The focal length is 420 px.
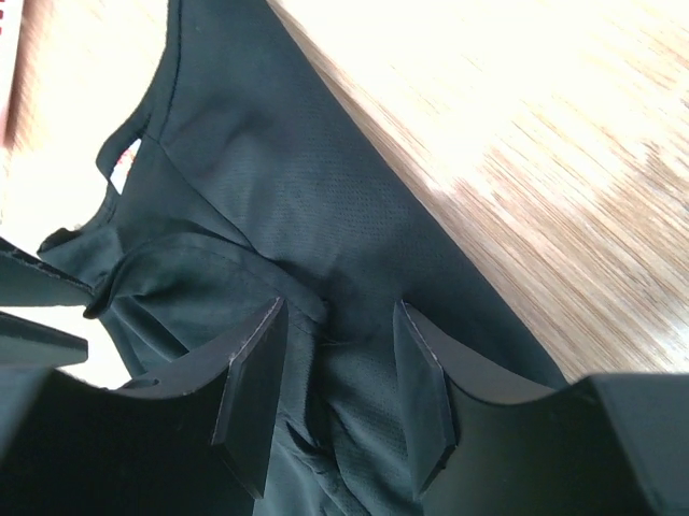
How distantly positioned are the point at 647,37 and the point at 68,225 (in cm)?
33.2

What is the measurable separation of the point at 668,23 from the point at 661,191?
41 millimetres

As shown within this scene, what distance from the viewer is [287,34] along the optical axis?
160 mm

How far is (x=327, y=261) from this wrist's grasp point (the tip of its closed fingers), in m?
0.02

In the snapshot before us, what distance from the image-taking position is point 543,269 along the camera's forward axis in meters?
0.13

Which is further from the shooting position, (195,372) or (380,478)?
(380,478)

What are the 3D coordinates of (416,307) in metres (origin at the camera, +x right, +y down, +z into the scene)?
(0.024, 0.017, 0.143)

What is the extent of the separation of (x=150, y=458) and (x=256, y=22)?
0.17 meters

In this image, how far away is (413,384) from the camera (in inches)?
4.09

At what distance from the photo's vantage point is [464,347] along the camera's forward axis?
0.10 metres

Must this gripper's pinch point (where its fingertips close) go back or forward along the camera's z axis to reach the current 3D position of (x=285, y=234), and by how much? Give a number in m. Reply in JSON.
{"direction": "forward", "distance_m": 0.021}

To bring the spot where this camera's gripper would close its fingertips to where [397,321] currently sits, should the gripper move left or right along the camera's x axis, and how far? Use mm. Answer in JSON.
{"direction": "right", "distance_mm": 19}

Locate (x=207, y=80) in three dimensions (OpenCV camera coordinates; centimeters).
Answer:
(-6.2, -7.9, 18.7)

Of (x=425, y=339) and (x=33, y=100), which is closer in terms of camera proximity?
(x=425, y=339)

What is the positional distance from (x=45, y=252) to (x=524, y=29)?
0.28m

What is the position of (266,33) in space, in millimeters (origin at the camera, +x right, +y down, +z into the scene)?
(-31, -88, 165)

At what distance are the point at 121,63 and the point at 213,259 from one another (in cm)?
13.1

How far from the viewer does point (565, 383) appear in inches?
5.05

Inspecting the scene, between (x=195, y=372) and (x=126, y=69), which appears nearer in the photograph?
(x=195, y=372)

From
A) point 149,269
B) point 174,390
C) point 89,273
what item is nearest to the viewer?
point 174,390

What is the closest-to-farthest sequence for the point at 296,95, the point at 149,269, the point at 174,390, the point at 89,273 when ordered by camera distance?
the point at 174,390 → the point at 296,95 → the point at 149,269 → the point at 89,273

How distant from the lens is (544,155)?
123 mm

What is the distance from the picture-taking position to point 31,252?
13.22 inches

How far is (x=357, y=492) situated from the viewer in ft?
0.55

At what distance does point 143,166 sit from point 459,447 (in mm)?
206

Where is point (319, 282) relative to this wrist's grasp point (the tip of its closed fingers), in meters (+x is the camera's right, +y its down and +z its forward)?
(-0.008, -0.008, 0.017)

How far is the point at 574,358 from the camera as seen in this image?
127 mm
